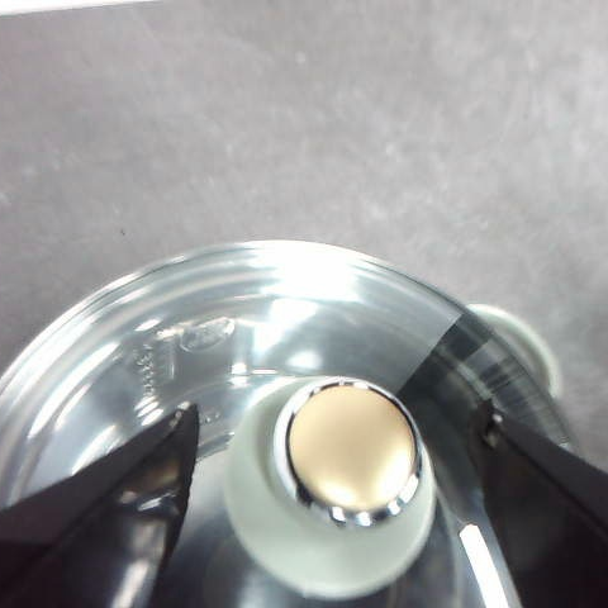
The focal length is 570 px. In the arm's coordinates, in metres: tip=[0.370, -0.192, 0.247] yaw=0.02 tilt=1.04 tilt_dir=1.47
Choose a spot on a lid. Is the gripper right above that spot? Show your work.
Lid: at (357, 442)
Where the gripper would land: (308, 481)
Gap right in the picture ≈ 0.014 m
Gap up in the picture ≈ 0.012 m
Picture right, in the arm's axes = (cos(yaw), sin(yaw)) = (cos(0.02), sin(0.02)) = (1.000, 0.020)
Picture up, in the arm's axes = (-sin(yaw), cos(yaw)) = (-0.020, 1.000)
Move = gap right × picture right + gap up × picture up = 0.014 × (1.000, 0.020) + 0.012 × (-0.020, 1.000) = (0.014, 0.012) m
Goal = tip + move = (0.370, -0.192) + (0.014, 0.012) = (0.384, -0.180) m
Length of the move = √(0.014² + 0.012²) = 0.018 m
Lined up (within 0.02 m)? 0.018 < 0.02, so yes
